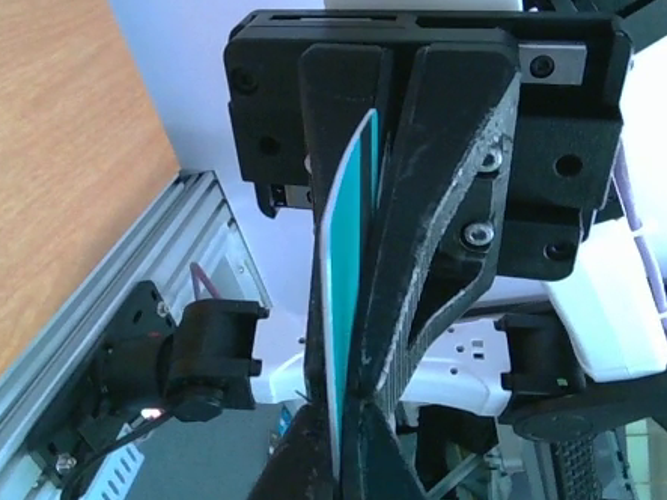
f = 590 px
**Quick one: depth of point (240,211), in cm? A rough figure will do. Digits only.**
79

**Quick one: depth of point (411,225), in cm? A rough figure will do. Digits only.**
11

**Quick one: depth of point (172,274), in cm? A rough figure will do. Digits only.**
63

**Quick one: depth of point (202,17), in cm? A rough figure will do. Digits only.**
63

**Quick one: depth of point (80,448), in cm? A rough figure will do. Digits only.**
46

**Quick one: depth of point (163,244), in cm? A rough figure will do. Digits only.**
62

